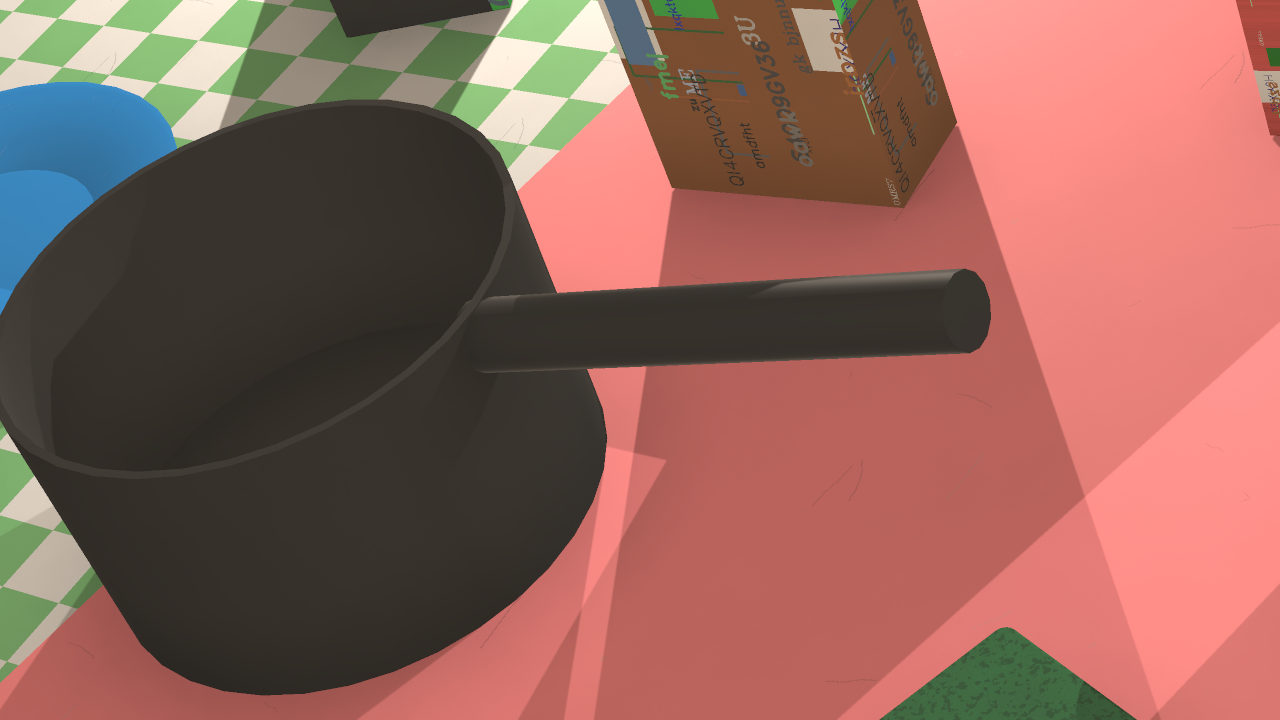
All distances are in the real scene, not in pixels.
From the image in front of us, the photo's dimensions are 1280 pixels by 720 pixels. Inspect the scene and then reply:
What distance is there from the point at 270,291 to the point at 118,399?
6.3 centimetres

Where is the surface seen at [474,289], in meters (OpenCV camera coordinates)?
(-0.054, -0.023, 1.135)

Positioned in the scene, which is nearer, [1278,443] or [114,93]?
[1278,443]

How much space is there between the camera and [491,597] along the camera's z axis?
1039mm

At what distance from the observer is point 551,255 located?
1.170 m

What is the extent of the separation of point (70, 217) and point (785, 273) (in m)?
0.298

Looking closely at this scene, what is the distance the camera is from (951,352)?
2.951 ft

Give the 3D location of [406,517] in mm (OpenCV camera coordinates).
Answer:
(-68, 46, 1008)

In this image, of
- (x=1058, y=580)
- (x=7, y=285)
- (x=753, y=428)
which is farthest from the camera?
(x=7, y=285)

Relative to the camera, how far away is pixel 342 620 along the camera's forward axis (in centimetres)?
102.3

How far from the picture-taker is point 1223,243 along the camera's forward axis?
1.066 m

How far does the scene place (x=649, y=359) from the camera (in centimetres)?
96.0

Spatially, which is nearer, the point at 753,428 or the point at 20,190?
the point at 753,428

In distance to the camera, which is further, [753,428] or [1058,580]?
[753,428]

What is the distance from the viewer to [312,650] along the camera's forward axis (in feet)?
3.382

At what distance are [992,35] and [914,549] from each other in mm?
245

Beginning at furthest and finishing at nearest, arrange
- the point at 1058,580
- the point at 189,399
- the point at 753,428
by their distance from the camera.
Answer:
1. the point at 189,399
2. the point at 753,428
3. the point at 1058,580

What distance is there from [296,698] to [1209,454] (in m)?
0.281

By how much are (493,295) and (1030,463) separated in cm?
16.5

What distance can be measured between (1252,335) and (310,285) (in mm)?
314

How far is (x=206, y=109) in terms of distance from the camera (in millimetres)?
1307

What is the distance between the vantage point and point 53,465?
3.306 ft

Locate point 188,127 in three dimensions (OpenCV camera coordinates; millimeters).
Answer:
(-169, -87, 1302)
